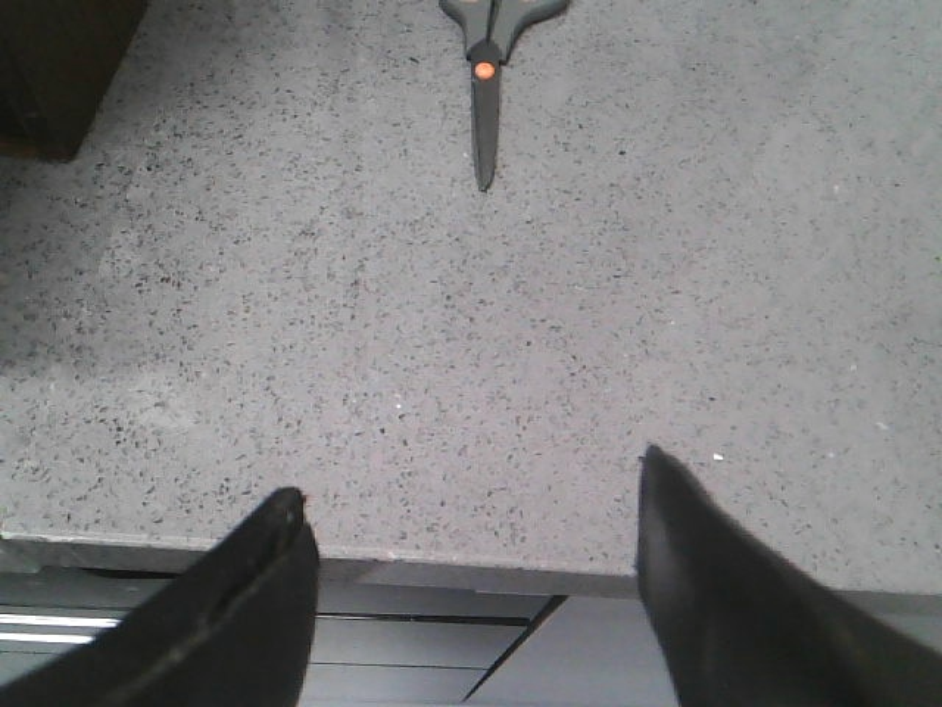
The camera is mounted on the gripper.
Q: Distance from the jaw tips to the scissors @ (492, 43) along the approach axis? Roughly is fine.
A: Around 34 centimeters.
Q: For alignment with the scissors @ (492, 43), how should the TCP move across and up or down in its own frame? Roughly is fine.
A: Right: 1 centimeter, then up: 8 centimeters.
